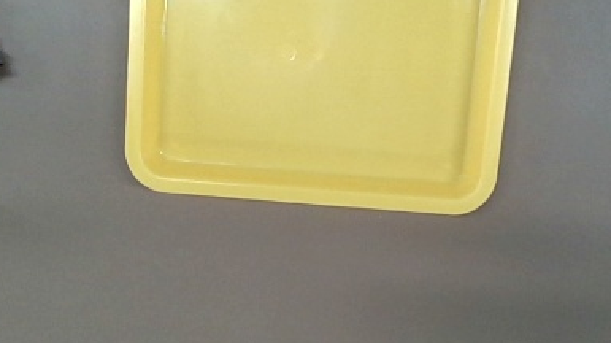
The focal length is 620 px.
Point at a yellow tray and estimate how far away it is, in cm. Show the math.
Position in the image: (322, 48)
Endpoints: (128, 35), (509, 65)
Size in the image = √((509 − 128)² + (65 − 35)²) = 382 px
True size ≈ 33.8 cm
Depth = focal length × true size / size in the image = 620 × 33.8 / 382 = 54.9 cm
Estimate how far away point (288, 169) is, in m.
0.579
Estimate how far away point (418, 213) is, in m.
0.580
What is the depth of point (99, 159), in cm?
58.0
